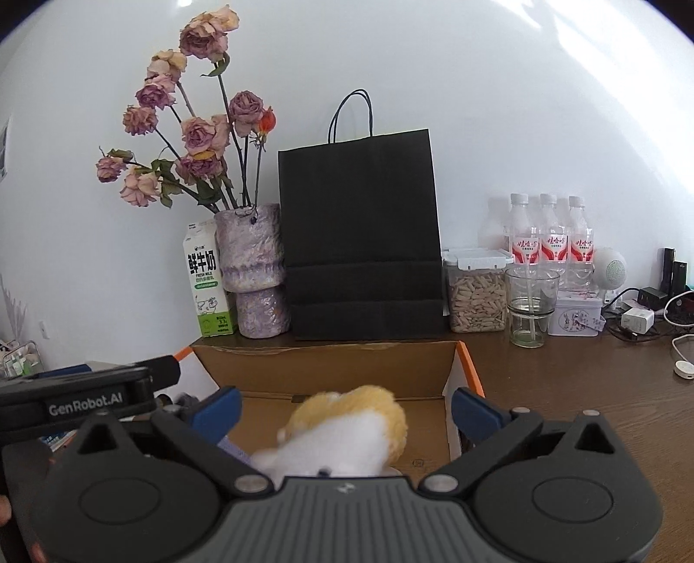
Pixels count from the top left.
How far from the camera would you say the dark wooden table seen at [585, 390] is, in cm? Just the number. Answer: 30
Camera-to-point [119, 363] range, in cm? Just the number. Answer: 89
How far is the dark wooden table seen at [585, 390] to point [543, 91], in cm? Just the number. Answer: 55
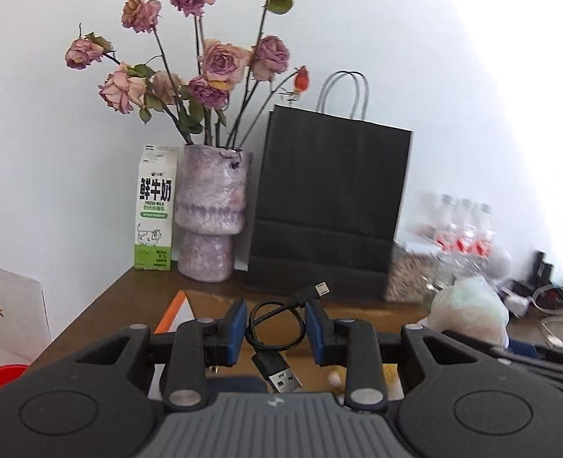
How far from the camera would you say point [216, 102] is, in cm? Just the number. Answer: 43
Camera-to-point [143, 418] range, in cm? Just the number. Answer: 5
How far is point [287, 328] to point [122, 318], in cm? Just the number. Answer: 23
